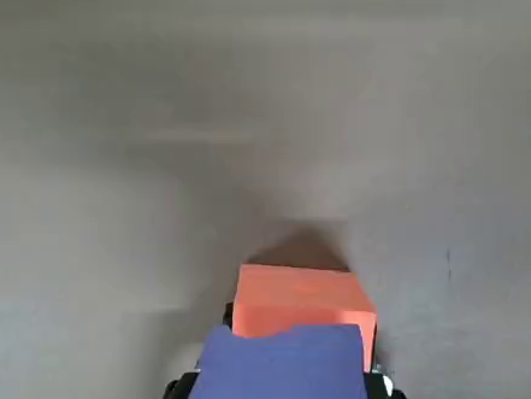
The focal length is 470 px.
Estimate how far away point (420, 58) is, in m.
0.240
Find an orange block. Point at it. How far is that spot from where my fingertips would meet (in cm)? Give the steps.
Where the fingertips would meet: at (285, 389), depth ≈ 15.6 cm
Orange block: at (278, 297), depth ≈ 20.1 cm
Ahead = object depth - fingertip depth = 20.1 - 15.6 = 4.5 cm
Right of the fingertips ≈ -0.5 cm
Down from the fingertips ≈ -2.4 cm
Distance = sqrt(ahead^2 + right^2 + down^2) = sqrt(4.5^2 + (-0.5)^2 + (-2.4)^2) = 5.1 cm
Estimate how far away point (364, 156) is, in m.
0.248
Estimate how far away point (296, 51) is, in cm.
23.6
